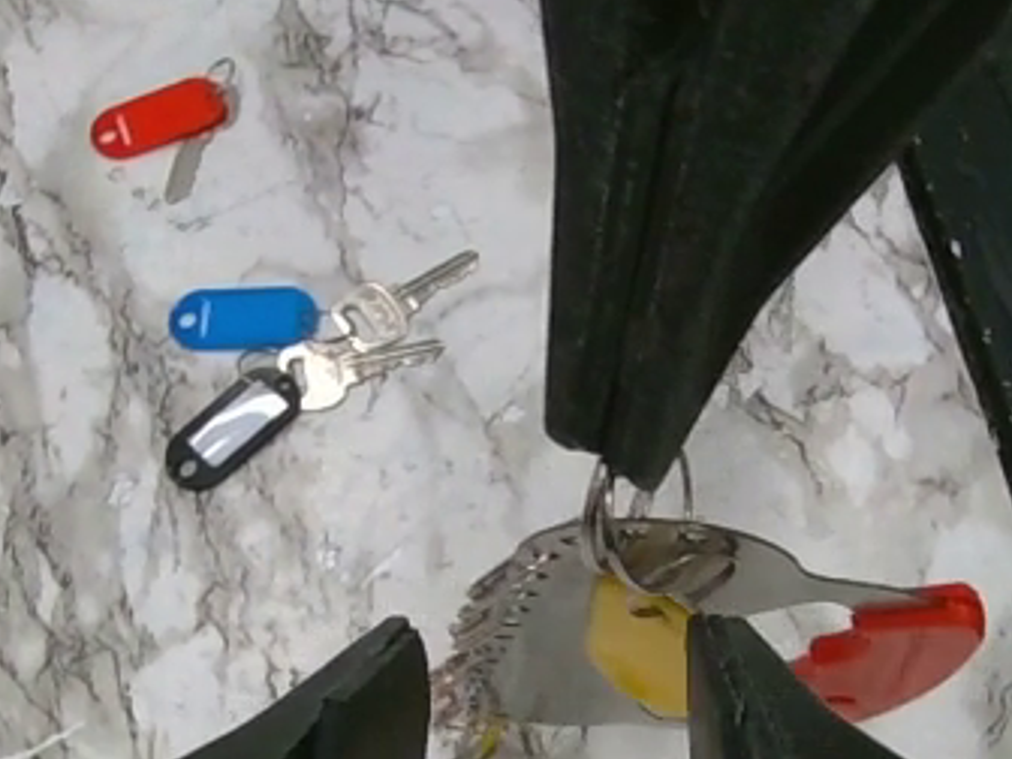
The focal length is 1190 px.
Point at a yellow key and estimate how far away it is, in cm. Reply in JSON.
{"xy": [634, 640], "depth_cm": 18.1}
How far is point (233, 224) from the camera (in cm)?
40.2
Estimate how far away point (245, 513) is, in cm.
36.2
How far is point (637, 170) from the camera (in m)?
0.121
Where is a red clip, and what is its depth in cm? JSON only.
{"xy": [176, 112], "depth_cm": 41.3}
